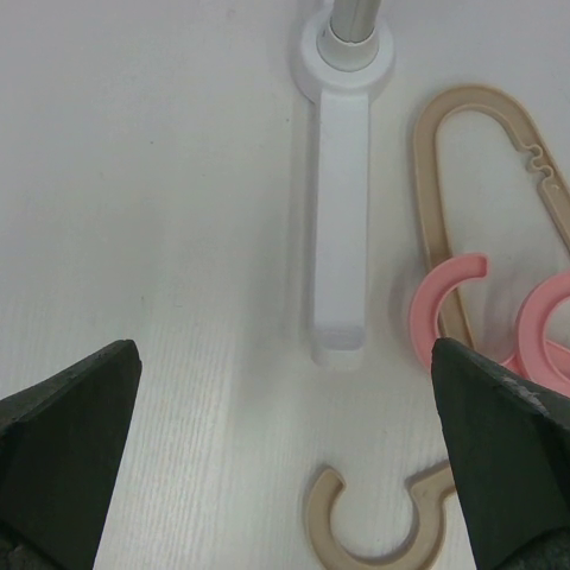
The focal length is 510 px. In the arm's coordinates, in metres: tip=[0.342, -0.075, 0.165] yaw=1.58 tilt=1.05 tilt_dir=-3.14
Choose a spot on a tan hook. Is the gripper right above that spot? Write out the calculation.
Tan hook: at (431, 489)
Spot straight below the gripper: (283, 361)
Gap right in the picture: about 0.083 m
Gap up in the picture: about -0.073 m
Picture right, in the arm's axes = (cos(yaw), sin(yaw)) = (cos(1.58), sin(1.58)) = (-0.009, 1.000)
Picture up, in the arm's axes = (-sin(yaw), cos(yaw)) = (-1.000, -0.009)
Move = gap right * picture right + gap up * picture up = 0.083 * (-0.009, 1.000) + (-0.073) * (-1.000, -0.009) = (0.072, 0.084) m
Target = tip + move = (0.342, -0.075) + (0.072, 0.084) = (0.414, 0.009) m
Length of the move = sqrt(0.072^2 + 0.084^2) = 0.111 m
Lined up (within 0.02 m)? 0.111 >= 0.02, so no
